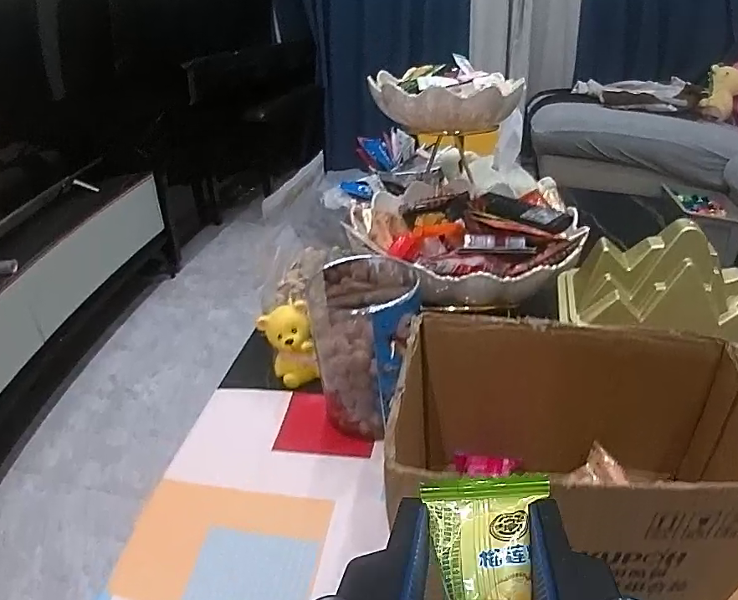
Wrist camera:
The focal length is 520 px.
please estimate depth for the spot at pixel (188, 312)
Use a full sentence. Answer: As far as I can tell, the spot at pixel (188, 312) is 157 cm from the camera.
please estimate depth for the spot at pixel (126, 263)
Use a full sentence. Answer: As far as I can tell, the spot at pixel (126, 263) is 154 cm from the camera.
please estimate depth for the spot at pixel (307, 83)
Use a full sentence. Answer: As far as I can tell, the spot at pixel (307, 83) is 257 cm from the camera.
